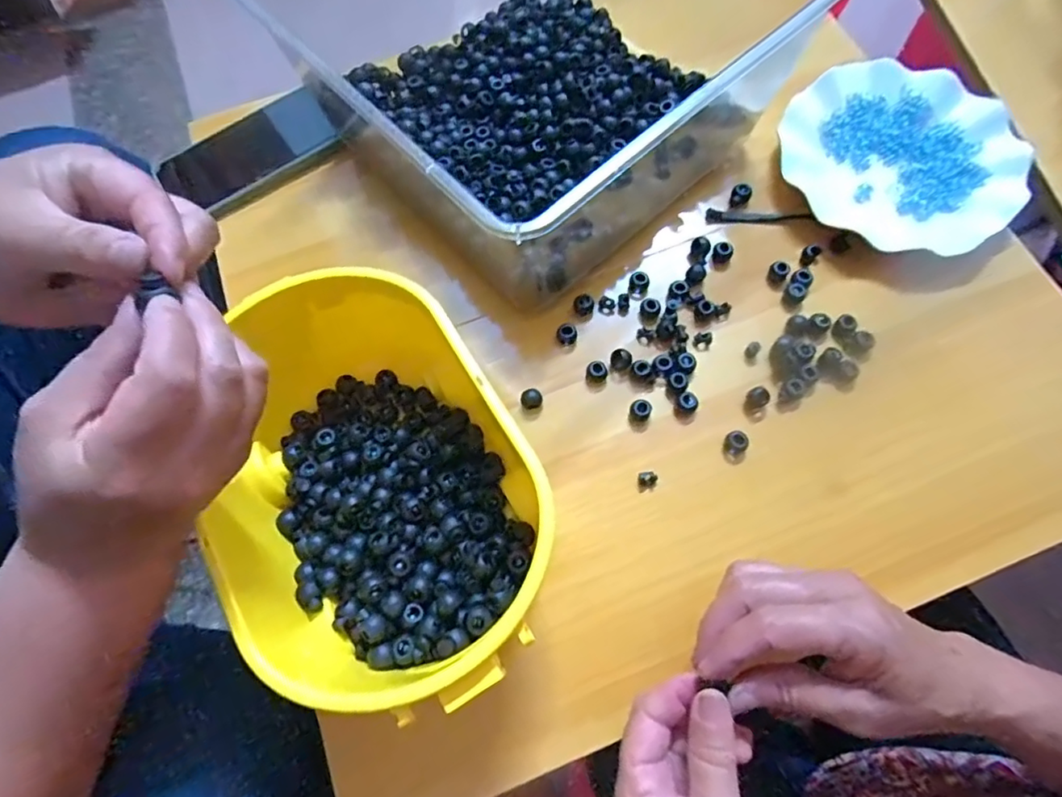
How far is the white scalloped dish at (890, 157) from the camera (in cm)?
45.6
